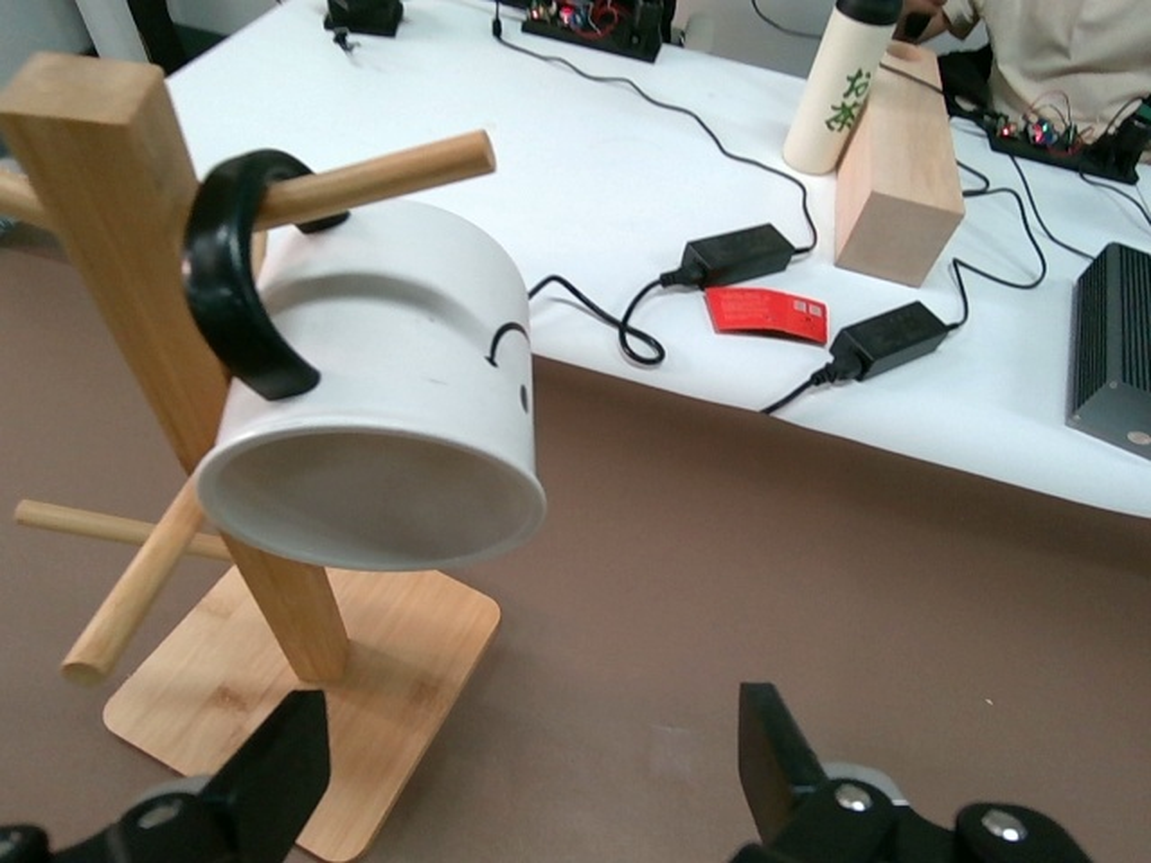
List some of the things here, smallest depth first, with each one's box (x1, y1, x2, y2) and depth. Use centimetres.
1. wooden mug rack: [0, 54, 500, 861]; 14.4 cm
2. white mug: [185, 201, 545, 570]; 18.6 cm
3. wooden block: [104, 568, 500, 861]; 41.3 cm
4. black metal box: [1066, 243, 1151, 458]; 61.7 cm
5. black power adapter: [831, 302, 950, 381]; 62.5 cm
6. red packet: [705, 288, 827, 345]; 65.3 cm
7. wooden block: [834, 43, 964, 286]; 66.8 cm
8. black power adapter: [660, 223, 795, 288]; 67.9 cm
9. white bottle: [782, 0, 903, 174]; 73.2 cm
10. circuit board: [984, 117, 1138, 185]; 97.4 cm

